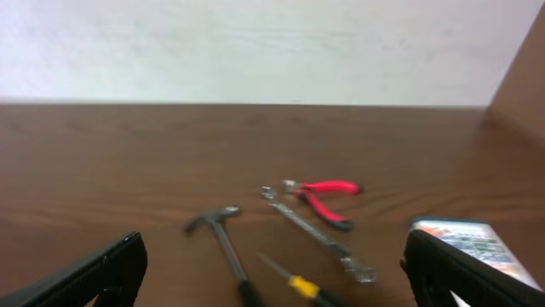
From the wrist camera's point of view, how high or low is the screwdriver relative to the gripper's aim? In inches, please.

Down by 5.6 inches

Report the depth value at the hammer. In inches, please.

Approx. 12.5 inches

find the forward offset of the screwdriver from the fingertips along the gripper's pointing direction
In inches, please.

Approx. 4.0 inches

